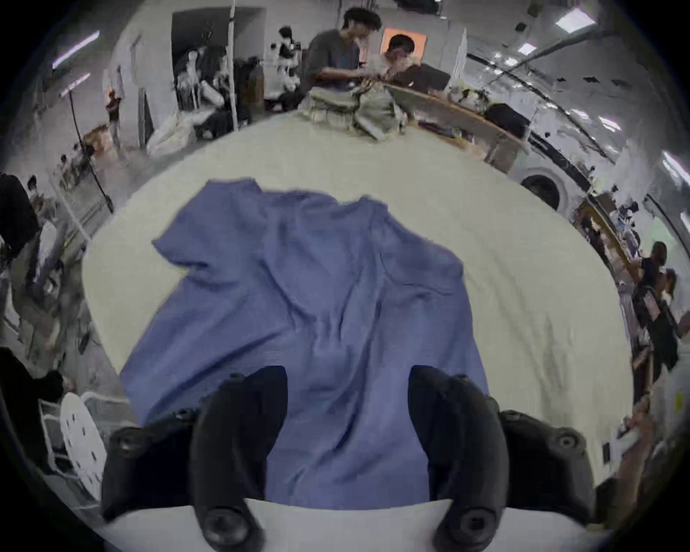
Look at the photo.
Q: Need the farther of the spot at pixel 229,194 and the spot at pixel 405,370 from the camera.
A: spot at pixel 229,194
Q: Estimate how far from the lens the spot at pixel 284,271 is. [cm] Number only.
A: 19.1
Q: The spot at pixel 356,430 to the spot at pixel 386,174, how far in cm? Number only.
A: 38.7
